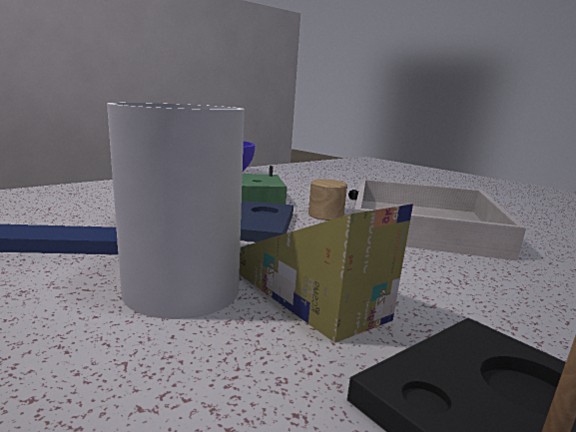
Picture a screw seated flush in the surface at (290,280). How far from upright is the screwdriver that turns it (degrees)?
90°

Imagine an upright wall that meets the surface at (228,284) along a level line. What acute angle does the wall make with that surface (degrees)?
0°

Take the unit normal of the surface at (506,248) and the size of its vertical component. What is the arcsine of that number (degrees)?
0°

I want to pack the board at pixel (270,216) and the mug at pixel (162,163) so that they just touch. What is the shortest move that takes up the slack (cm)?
4.2 centimeters

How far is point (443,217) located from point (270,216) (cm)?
14.9 centimeters

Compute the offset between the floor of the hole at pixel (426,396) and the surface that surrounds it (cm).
0.4 centimeters

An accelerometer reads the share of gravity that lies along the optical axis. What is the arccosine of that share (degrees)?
74°

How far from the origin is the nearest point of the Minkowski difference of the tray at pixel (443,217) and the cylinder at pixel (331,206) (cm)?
1.2 centimeters

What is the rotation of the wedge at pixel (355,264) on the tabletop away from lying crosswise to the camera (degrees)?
53°

